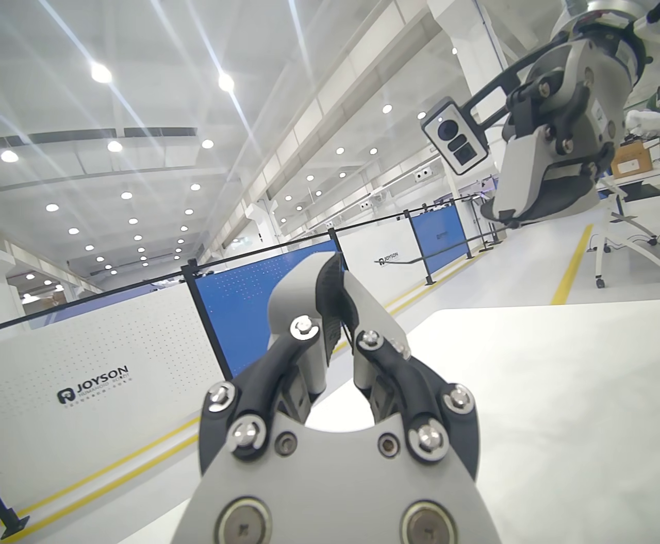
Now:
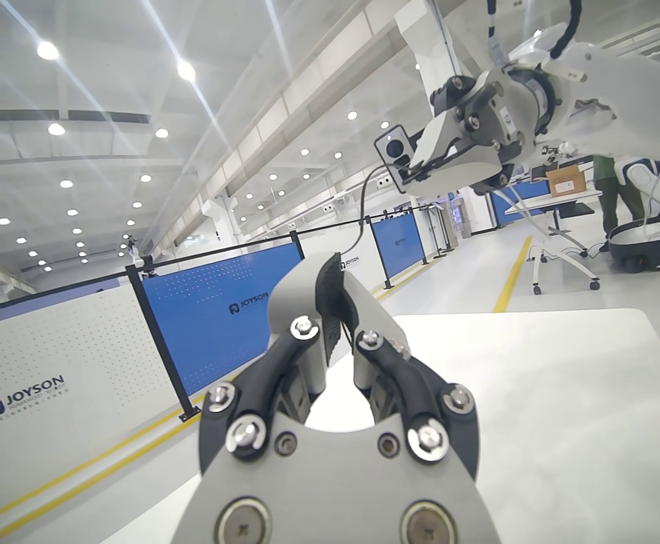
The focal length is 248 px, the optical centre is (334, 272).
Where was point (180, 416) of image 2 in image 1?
hidden
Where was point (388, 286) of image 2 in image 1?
[429, 282]
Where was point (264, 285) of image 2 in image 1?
hidden
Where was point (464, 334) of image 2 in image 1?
[519, 326]
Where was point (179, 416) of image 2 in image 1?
hidden
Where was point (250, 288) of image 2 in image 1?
hidden
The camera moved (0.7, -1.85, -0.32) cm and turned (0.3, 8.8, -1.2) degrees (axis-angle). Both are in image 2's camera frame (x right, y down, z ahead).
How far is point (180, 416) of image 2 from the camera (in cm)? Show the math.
In image 1: hidden, so can't triangulate
Depth ≈ 169.8 cm
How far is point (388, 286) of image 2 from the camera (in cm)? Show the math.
In image 1: (429, 282)
Lens distortion: small
With the camera's turn undone = (429, 282) rotated by (-0.3, -8.8, 1.2) degrees = (387, 284)
Parallax in y = 284 - 286 = -2 px, too small to triangulate
Depth ≈ 372.7 cm
